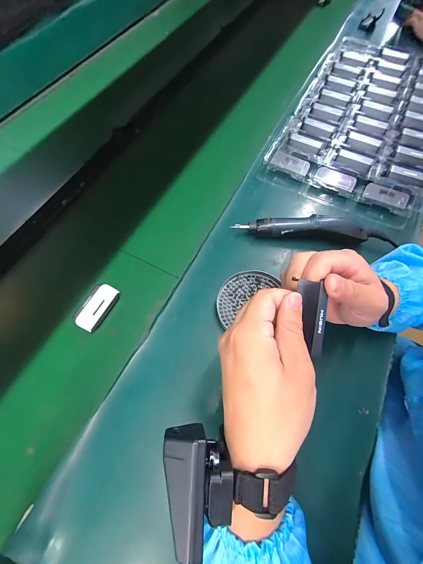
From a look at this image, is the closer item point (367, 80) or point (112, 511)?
point (112, 511)

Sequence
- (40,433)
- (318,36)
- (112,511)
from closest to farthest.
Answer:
(112,511)
(40,433)
(318,36)

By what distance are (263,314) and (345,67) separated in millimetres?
732

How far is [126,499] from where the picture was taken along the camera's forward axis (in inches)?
11.61

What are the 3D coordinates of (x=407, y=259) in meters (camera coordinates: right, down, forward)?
(0.269, -0.031, 0.333)

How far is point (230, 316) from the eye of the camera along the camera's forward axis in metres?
0.375

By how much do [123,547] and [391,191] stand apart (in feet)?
2.171

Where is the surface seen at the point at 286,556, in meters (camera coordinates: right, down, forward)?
(0.052, 0.188, 0.166)

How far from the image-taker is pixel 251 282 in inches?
15.67

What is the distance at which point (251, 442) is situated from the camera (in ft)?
0.540

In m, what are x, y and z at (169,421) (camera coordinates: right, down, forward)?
(-0.058, 0.190, 0.332)

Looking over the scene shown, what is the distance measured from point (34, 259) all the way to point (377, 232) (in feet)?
2.049

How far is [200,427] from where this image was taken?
0.606 ft

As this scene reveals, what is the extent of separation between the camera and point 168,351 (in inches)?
14.75

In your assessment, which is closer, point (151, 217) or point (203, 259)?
point (203, 259)

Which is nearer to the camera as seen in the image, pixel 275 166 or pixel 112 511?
pixel 112 511

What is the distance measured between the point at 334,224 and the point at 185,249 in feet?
0.862

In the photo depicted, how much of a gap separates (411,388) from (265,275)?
23.2 centimetres

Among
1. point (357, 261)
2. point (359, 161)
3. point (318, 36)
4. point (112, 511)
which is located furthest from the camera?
point (318, 36)

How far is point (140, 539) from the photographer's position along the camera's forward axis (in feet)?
0.917

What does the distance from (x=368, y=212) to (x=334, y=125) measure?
0.657 feet

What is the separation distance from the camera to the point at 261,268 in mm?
425

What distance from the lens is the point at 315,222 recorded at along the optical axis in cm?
41.4
